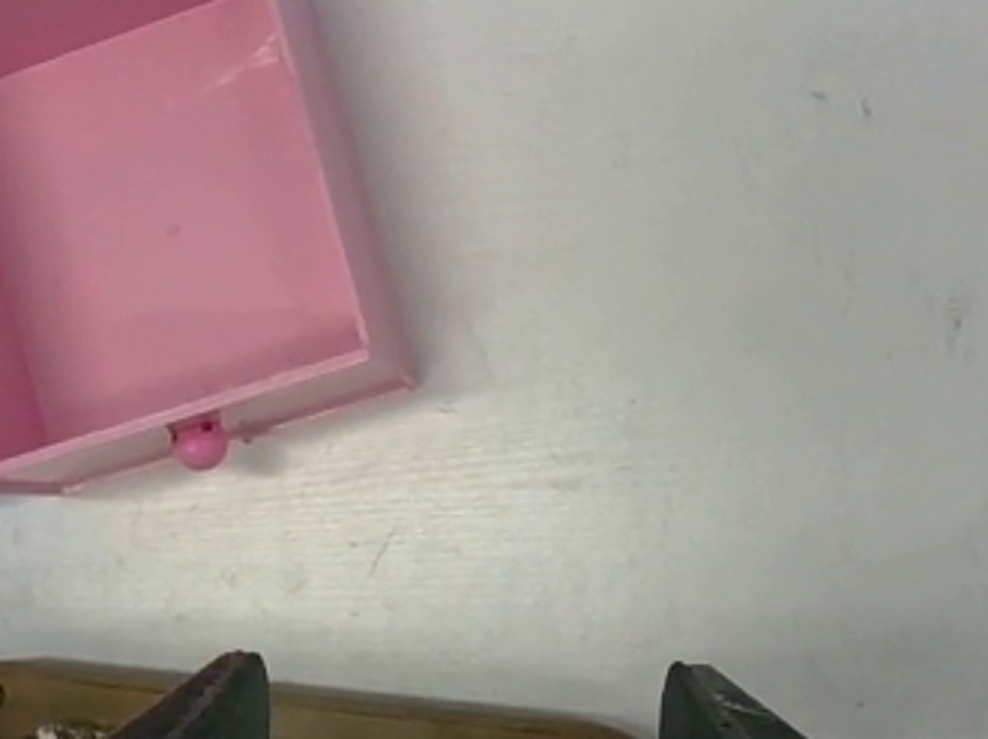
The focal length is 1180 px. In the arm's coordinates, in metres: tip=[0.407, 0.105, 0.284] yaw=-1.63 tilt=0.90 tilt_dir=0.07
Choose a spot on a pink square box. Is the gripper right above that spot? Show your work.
Pink square box: at (100, 115)
Going straight down, the gripper lands at: (591, 610)
Gap right in the picture ~ -0.187 m
Gap up in the picture ~ 0.186 m
Picture right, in the arm's axes = (cos(yaw), sin(yaw)) = (cos(-1.63), sin(-1.63)) = (-0.059, -0.998)
Picture up, in the arm's axes = (-sin(yaw), cos(yaw)) = (0.998, -0.059)
Move = gap right * picture right + gap up * picture up = -0.187 * (-0.059, -0.998) + 0.186 * (0.998, -0.059) = (0.197, 0.176) m
Target = tip + move = (0.407, 0.105) + (0.197, 0.176) = (0.604, 0.281) m
Distance to move = sqrt(0.197**2 + 0.176**2) = 0.264 m
Lined up (within 0.02 m)? 0.264 >= 0.02, so no
